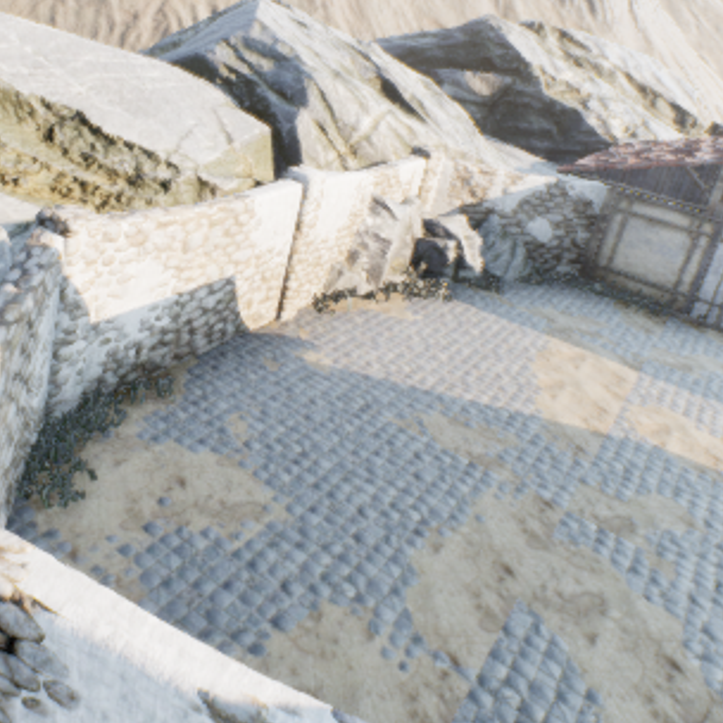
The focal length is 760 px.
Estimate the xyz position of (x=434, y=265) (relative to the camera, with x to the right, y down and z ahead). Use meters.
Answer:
(1.83, -2.64, 20.50)

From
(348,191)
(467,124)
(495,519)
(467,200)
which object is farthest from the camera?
(467,124)

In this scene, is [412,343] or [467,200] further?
[467,200]

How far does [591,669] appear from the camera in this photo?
10.1 m

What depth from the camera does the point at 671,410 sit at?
17.3 metres

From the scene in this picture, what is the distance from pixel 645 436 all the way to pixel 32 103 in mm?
13428

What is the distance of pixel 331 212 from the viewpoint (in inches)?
653

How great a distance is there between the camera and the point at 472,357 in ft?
56.1

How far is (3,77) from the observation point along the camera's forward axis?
13313mm

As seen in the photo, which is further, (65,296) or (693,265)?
(693,265)

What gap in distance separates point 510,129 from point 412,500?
25938 mm

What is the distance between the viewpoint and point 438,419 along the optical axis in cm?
1431

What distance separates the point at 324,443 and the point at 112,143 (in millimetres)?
7340

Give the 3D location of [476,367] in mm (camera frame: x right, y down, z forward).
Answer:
(2284, -16, 16729)

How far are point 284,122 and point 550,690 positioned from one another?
14286 millimetres

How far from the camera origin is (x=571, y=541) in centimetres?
1220

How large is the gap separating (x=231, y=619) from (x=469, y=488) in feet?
15.9

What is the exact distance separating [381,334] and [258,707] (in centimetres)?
1274

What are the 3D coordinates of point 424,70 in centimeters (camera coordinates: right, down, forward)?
(294, -1356, 3447)

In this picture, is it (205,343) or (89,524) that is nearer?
(89,524)

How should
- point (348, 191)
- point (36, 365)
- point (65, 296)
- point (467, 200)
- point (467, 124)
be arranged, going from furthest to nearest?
1. point (467, 124)
2. point (467, 200)
3. point (348, 191)
4. point (65, 296)
5. point (36, 365)

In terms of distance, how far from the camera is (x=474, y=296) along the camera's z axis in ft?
67.9

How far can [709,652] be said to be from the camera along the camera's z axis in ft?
35.9
